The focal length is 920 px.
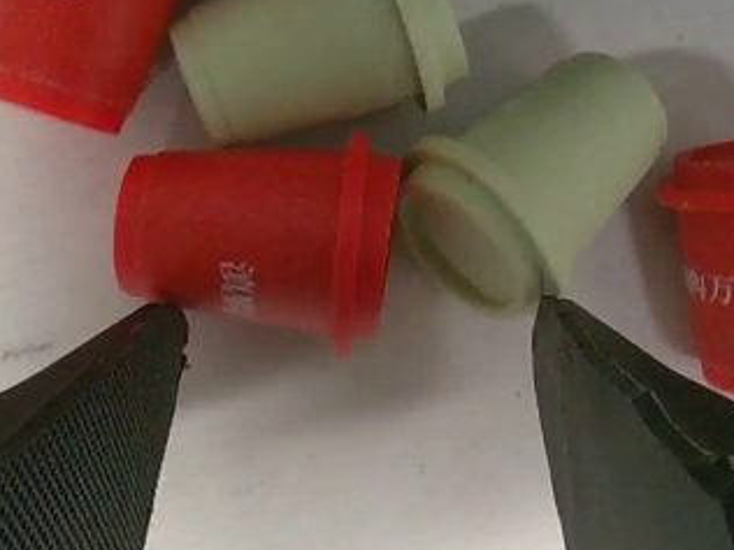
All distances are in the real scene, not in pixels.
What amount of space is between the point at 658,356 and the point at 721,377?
0.015 metres

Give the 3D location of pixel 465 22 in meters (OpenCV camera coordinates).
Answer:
(0.019, -0.049, 0.175)

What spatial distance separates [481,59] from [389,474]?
3.20 inches

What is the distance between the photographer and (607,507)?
111 millimetres

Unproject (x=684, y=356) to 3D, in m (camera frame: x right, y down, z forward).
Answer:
(0.063, 0.016, 0.183)

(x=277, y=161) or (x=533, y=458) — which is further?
(x=533, y=458)

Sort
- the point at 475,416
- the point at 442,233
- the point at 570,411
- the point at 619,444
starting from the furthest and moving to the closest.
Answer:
the point at 475,416, the point at 442,233, the point at 570,411, the point at 619,444

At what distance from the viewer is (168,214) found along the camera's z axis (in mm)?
142

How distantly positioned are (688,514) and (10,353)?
121 mm

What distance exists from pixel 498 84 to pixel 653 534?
0.342 ft

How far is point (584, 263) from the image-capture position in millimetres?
179

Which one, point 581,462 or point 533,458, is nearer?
point 581,462

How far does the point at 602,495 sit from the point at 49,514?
0.064 meters

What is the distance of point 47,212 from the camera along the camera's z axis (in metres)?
0.162

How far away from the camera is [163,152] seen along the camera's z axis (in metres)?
0.150

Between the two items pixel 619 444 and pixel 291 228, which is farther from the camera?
pixel 291 228

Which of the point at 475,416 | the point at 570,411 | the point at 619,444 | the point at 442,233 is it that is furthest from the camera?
the point at 475,416

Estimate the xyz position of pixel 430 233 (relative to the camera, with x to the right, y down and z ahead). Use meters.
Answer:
(0.011, -0.007, 0.157)

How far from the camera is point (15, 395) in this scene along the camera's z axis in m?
0.104

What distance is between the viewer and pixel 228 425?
168 millimetres

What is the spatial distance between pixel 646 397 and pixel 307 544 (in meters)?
0.088

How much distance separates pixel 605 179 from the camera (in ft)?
0.508

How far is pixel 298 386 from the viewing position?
0.557ft
